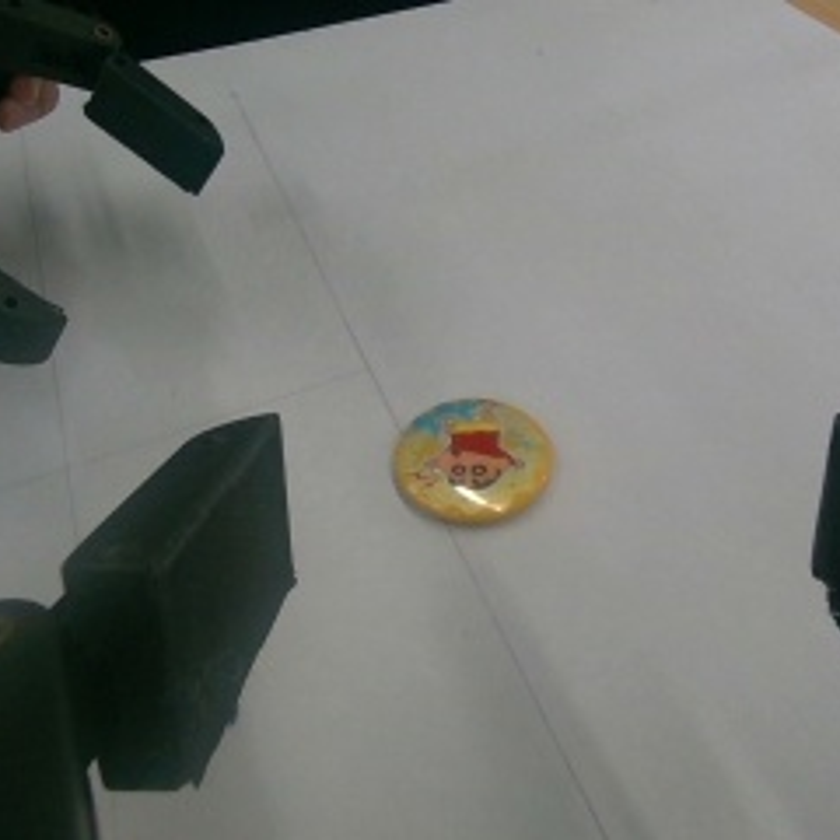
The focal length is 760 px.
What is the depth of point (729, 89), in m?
0.348
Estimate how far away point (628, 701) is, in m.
0.173
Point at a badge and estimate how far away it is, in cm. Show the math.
Location: (474, 460)
Edges: (393, 462), (551, 462)
Size in the image = 551 − 393 = 158 px
True size ≈ 4.3 cm
Distance from the camera = focal length × true size ÷ size in the image = 760 × 4.3 ÷ 158 = 20.7 cm
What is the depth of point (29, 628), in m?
0.062
